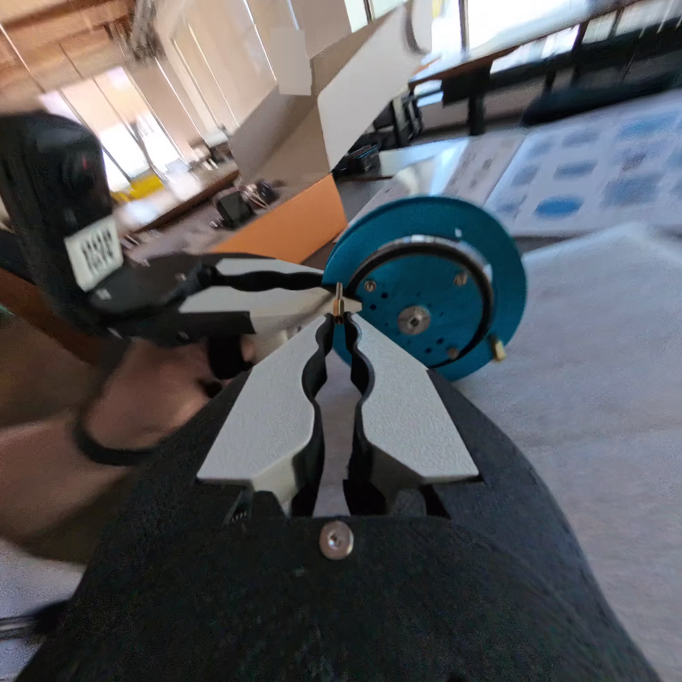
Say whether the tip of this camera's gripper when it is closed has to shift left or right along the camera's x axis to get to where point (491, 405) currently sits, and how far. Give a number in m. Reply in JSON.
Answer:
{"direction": "right", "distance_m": 0.094}

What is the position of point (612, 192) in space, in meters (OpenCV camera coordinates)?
(0.268, -0.147, 0.283)

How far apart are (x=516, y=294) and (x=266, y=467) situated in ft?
0.53

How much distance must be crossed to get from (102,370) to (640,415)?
40.8cm

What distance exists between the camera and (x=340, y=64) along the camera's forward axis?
0.61 meters

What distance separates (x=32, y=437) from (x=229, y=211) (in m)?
0.35

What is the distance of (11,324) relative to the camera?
369.8 centimetres

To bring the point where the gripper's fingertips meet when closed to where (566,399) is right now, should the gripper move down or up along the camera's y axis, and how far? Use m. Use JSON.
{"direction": "down", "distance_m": 0.046}

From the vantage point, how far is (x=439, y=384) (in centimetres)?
9.0

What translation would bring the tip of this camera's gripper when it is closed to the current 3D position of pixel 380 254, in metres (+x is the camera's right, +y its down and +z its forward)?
(0.024, -0.034, 0.004)

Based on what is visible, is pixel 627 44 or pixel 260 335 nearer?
pixel 260 335

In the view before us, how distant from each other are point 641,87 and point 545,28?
45.3 centimetres

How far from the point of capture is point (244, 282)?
0.628 ft

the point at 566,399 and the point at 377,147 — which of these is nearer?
the point at 566,399

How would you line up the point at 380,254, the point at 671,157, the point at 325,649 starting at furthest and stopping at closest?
the point at 671,157, the point at 380,254, the point at 325,649

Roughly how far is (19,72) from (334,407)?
7.66 metres

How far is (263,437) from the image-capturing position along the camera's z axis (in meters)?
0.07

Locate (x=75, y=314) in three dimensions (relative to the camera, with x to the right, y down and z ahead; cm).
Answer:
(-15.5, -1.5, 16.7)

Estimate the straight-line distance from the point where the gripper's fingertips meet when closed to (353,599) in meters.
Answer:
0.12

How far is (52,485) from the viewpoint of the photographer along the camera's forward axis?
0.23 meters

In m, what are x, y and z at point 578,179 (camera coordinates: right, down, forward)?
(0.263, -0.179, 0.317)

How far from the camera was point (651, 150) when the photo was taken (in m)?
0.30

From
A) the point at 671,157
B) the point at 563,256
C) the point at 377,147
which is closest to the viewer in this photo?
the point at 563,256

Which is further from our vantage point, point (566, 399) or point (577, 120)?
point (577, 120)

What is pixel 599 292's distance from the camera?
204 millimetres

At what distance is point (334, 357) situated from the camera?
0.26 meters

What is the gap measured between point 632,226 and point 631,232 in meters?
0.01
